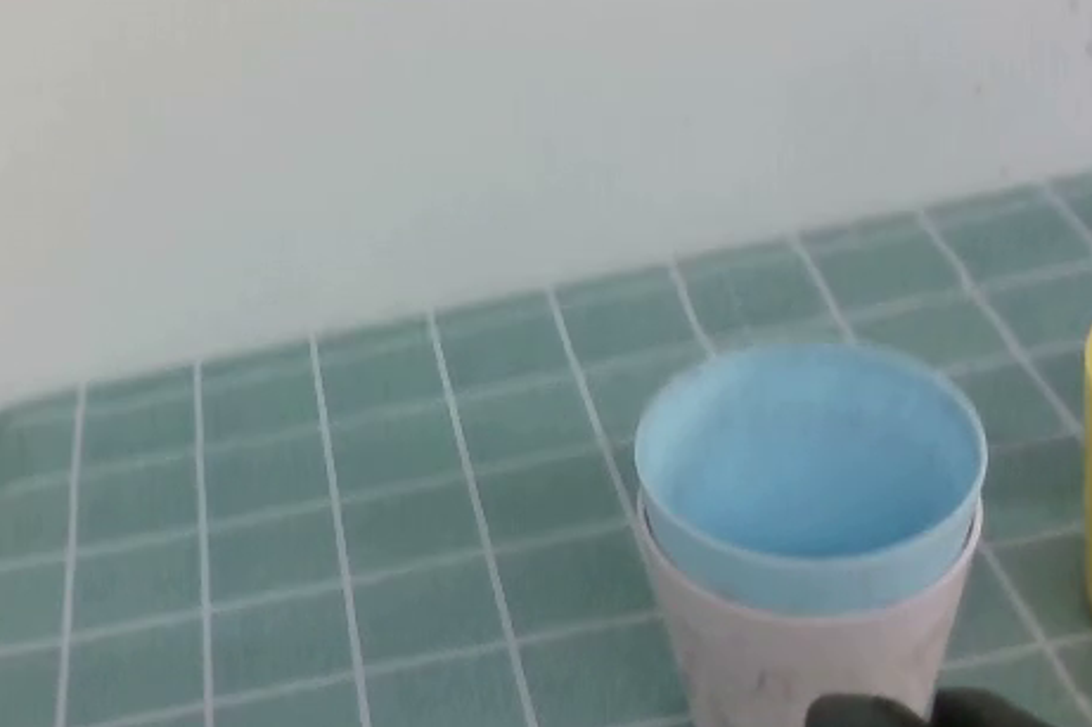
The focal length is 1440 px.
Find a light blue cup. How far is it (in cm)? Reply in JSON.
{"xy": [811, 472], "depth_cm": 38.5}
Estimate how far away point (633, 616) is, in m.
0.464
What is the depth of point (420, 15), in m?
0.547
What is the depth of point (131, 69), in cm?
55.0
